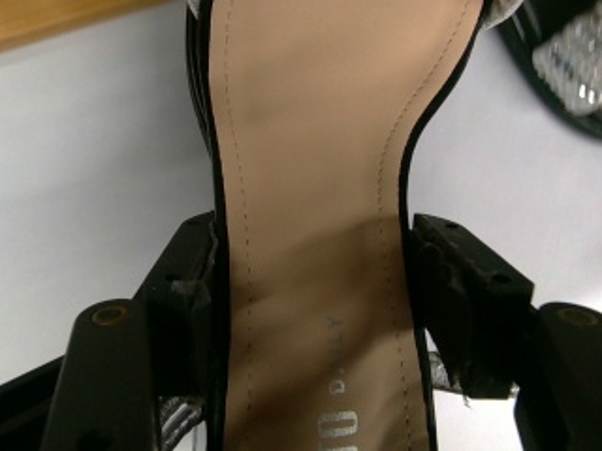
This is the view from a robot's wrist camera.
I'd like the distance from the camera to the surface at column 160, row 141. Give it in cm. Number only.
14.9
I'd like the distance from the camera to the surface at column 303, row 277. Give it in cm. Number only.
8.9
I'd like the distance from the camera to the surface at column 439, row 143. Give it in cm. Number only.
17.1
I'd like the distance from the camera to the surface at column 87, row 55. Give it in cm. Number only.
14.1
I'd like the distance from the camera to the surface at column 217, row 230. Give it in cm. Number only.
9.1
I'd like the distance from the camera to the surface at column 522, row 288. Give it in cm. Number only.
7.2
